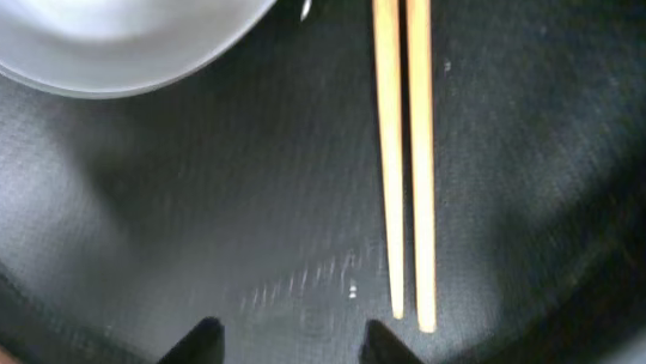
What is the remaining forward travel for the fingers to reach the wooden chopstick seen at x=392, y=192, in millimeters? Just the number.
61
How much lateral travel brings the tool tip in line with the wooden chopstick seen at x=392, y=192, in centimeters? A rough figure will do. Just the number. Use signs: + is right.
4
